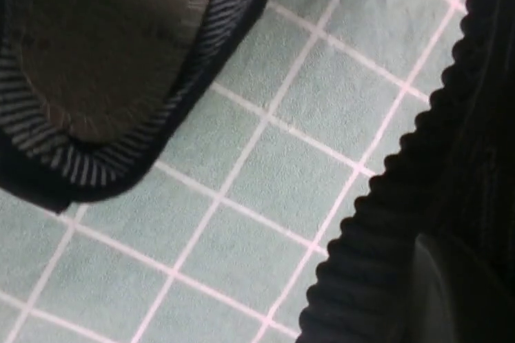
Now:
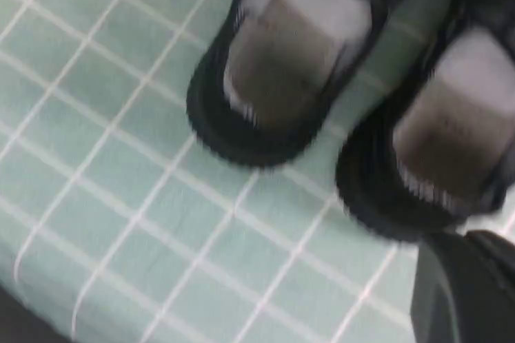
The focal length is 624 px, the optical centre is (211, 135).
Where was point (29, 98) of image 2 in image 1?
out of view
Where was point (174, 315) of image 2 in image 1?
out of view
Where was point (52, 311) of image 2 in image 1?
out of view
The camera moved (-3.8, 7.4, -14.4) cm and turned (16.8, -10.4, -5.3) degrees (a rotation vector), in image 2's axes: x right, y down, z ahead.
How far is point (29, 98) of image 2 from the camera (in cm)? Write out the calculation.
Match in image 1: out of view, so can't triangulate
Estimated depth ≈ 41.0 cm
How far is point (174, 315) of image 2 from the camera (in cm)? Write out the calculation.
Match in image 1: out of view, so can't triangulate
Estimated depth ≈ 38.7 cm
